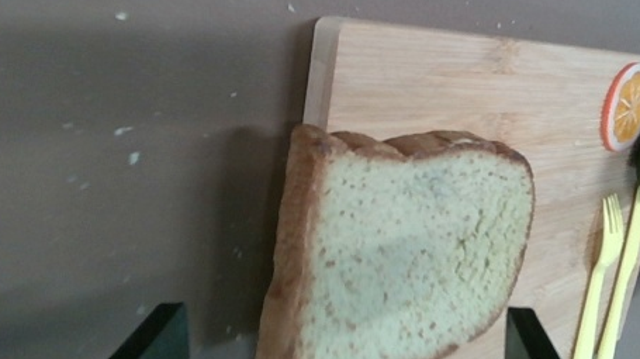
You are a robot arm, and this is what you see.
- gap fingertips the wooden cutting board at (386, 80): 9.4 cm.
- the slice at (401, 245) ahead of fingertips along the tool axis: 5.8 cm.
- the slice at (401, 245) lateral side relative to the gripper: Right.
